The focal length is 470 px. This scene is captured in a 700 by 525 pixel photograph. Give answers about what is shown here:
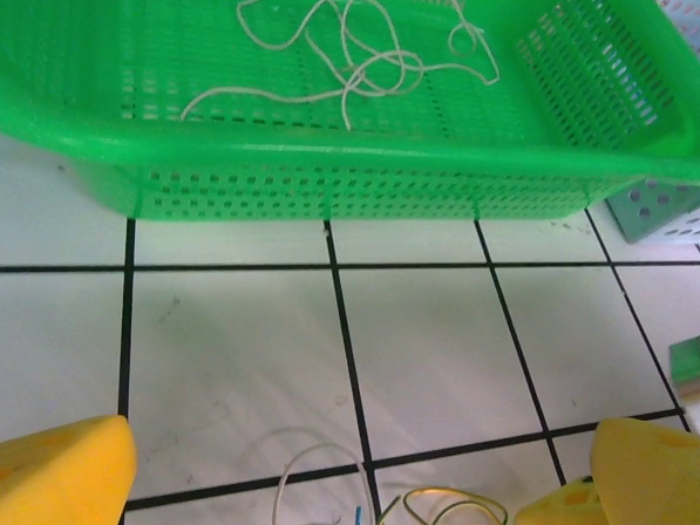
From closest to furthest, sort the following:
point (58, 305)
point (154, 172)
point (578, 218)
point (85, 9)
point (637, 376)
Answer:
point (154, 172) < point (58, 305) < point (85, 9) < point (637, 376) < point (578, 218)

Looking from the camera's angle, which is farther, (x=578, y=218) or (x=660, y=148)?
(x=578, y=218)

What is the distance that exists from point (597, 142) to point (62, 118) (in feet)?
1.037

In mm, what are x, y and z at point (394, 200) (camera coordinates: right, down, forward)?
(22, -30, 229)

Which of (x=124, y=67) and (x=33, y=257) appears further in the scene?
(x=124, y=67)

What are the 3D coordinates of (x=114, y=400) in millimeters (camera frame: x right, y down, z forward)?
(-95, 56, 186)

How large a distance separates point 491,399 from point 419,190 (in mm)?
113

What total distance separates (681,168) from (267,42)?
0.252m

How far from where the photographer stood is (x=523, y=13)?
371mm

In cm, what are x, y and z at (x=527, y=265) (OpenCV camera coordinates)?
(11.2, 0.2, 29.0)

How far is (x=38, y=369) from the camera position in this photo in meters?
0.183

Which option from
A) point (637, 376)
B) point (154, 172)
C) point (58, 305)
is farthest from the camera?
point (637, 376)

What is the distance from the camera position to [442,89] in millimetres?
343

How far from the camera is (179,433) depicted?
18.7 centimetres

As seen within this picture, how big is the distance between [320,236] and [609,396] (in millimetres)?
188

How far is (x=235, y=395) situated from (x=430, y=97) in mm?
246

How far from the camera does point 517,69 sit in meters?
0.375

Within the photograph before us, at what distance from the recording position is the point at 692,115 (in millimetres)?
264

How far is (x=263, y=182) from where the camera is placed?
0.189 m

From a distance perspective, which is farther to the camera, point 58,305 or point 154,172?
point 58,305

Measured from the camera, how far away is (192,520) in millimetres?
174

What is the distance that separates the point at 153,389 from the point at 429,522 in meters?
0.132

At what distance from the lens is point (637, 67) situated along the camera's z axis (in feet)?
0.970
